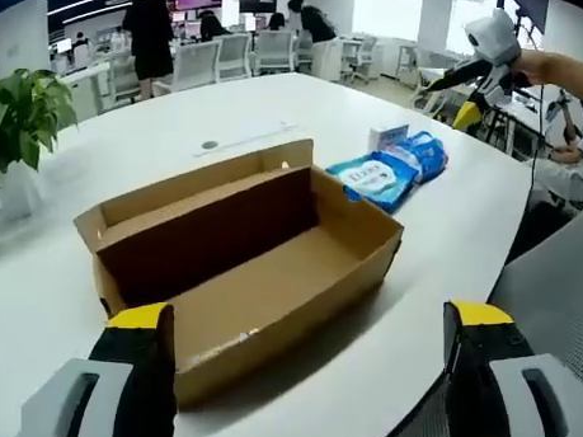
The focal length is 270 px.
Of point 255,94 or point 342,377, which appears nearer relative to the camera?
point 342,377

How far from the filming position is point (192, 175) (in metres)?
0.411

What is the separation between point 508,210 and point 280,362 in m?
0.508

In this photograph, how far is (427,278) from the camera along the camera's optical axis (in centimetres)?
31.5

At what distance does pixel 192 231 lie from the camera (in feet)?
0.930

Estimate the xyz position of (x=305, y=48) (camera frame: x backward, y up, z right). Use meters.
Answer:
(-3.293, 2.413, 0.168)

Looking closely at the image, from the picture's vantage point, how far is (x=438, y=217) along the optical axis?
40.5 cm

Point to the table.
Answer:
(46,304)

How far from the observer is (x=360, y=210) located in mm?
305

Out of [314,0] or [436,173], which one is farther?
[314,0]

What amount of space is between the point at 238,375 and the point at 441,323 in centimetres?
22.9

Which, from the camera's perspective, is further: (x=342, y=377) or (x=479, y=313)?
(x=342, y=377)

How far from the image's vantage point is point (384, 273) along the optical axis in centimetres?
30.1

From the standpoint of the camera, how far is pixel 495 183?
489 mm

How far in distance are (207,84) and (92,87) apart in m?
1.489

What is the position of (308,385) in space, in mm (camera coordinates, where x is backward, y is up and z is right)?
(-225, -163, 13)

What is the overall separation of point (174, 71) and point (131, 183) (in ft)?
5.673

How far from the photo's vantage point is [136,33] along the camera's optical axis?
1733mm
